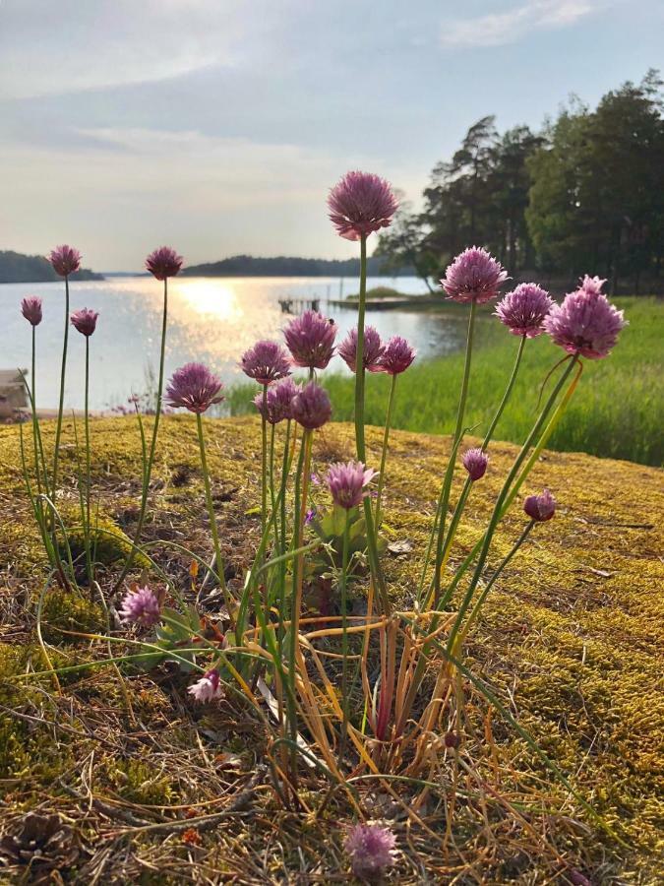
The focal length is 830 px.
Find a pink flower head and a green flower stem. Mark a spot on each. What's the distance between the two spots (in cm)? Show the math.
Pink flower head: pixel (585, 321), depth ≈ 31.0 cm
Green flower stem: pixel (361, 435), depth ≈ 34.2 cm
Difference in the image plane ≈ 9.3 cm
Depth difference = 34.2 - 31.0 = 3.2 cm
Distance = √(difference in the image plane² + depth difference²) = √(9.3² + 3.2²) = 9.8 cm
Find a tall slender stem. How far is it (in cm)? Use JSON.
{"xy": [151, 443], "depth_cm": 47.3}
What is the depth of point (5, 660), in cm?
40.3
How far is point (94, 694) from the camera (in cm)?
40.1
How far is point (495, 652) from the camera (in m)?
0.454
